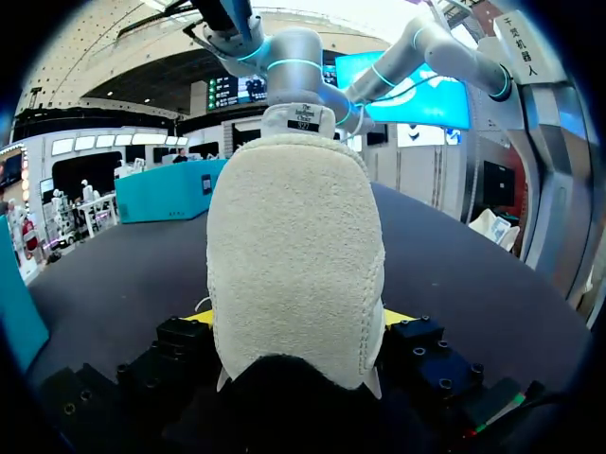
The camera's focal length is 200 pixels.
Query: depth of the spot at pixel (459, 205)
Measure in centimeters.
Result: The photo places the spot at pixel (459, 205) at a depth of 146.0 cm.
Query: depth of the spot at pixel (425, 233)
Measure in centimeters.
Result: The photo places the spot at pixel (425, 233) at a depth of 31.5 cm.
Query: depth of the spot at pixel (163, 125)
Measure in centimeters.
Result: The photo places the spot at pixel (163, 125) at a depth of 490.3 cm.
